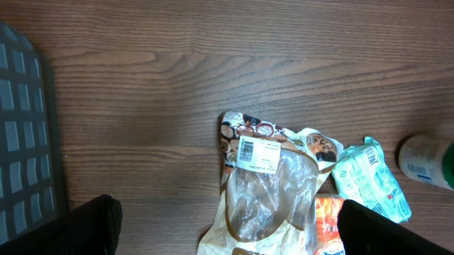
Give me the depth of the snack bag at 278,160. Answer in cm. Answer in JSON.
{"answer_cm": 27.0}
Tell me if the white barcode label at 259,151 would slide into a 10 cm opening without touching the sides. Answer in JSON.
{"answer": true}
Determine the distance from the jar at 426,153 to the white barcode label at 259,151. Answer in cm. Answer in JSON.
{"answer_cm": 22.0}
